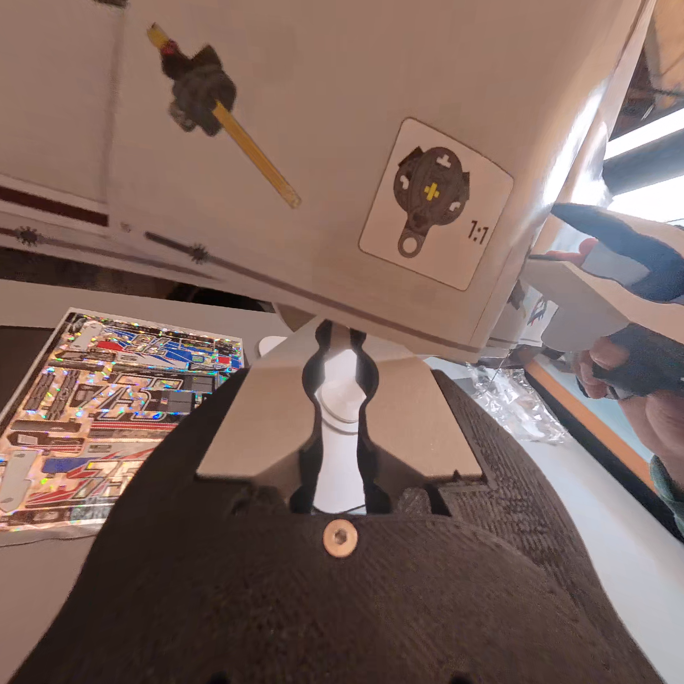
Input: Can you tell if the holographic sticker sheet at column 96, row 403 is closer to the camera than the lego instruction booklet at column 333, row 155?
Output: Nope
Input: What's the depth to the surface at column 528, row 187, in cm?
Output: 9.8 cm
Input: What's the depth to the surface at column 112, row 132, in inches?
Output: 2.6 in
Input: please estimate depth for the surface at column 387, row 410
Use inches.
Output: 3.2 in
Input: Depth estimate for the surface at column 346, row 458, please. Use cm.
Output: 29.8 cm
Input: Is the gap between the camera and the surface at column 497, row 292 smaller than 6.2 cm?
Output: Nope
